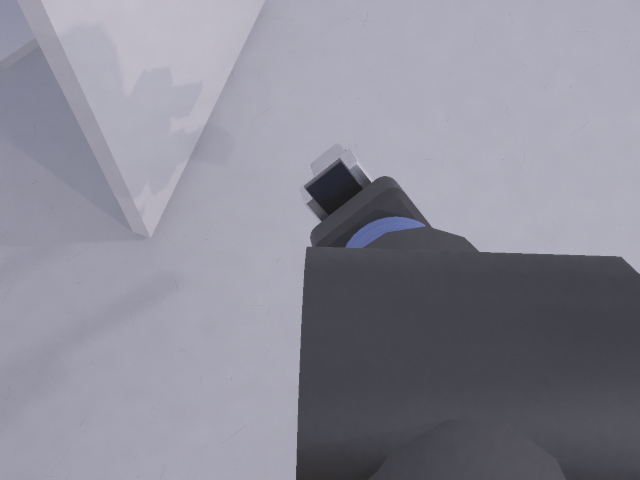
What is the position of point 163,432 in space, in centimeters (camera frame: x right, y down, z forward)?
(-10.4, 12.8, 56.9)

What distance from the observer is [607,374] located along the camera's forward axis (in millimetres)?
236

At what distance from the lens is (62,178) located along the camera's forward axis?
640 millimetres

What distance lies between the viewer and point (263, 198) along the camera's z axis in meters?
0.635

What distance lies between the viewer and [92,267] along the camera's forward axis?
24.15 inches

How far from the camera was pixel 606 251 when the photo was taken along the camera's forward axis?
62.1 cm

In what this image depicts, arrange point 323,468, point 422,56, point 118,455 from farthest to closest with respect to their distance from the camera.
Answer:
point 422,56 > point 118,455 > point 323,468

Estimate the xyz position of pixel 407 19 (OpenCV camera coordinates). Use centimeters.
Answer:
(7.1, -18.0, 69.7)

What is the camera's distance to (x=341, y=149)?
501 millimetres

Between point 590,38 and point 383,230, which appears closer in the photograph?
point 383,230

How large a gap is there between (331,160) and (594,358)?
27.6cm

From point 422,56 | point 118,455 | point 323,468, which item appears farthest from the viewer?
point 422,56

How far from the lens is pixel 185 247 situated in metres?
0.620

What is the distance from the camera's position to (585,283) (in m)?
0.254

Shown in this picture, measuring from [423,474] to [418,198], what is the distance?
42.3cm

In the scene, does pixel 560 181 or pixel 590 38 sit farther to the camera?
pixel 590 38

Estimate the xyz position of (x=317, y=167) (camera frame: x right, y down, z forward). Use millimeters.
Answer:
(-1, -43, 501)

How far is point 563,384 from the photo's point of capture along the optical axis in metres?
0.235

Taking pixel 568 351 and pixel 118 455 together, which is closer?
pixel 568 351

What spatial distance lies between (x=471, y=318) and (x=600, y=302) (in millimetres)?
39

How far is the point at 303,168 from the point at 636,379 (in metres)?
0.431

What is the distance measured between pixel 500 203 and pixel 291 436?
0.754 feet

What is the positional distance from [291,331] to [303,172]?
124 mm
